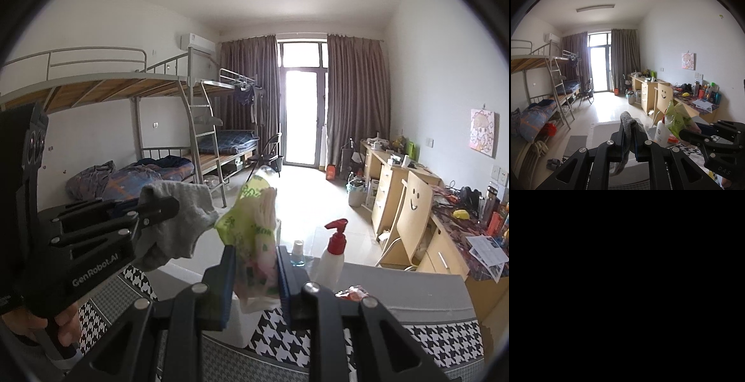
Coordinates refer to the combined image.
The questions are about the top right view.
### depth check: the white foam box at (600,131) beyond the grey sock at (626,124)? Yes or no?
yes

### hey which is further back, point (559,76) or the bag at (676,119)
point (559,76)

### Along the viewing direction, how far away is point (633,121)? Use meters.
roughly 0.098 m

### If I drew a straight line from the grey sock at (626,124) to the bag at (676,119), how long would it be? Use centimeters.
roughly 6.8 cm

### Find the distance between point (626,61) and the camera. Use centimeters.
roughly 324.8 cm

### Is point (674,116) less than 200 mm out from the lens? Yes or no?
yes

